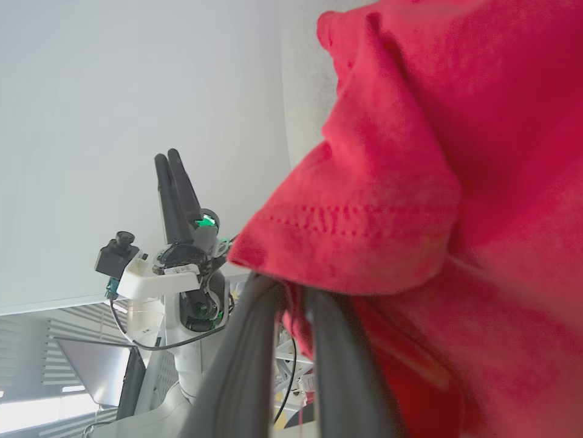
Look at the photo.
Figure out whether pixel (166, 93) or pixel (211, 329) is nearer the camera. pixel (211, 329)
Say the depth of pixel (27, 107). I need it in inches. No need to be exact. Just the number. 30
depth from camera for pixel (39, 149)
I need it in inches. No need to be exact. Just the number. 31
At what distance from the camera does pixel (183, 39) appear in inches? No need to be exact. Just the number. 29
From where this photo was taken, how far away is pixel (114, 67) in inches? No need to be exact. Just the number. 30
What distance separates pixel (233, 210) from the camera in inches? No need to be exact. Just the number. 32
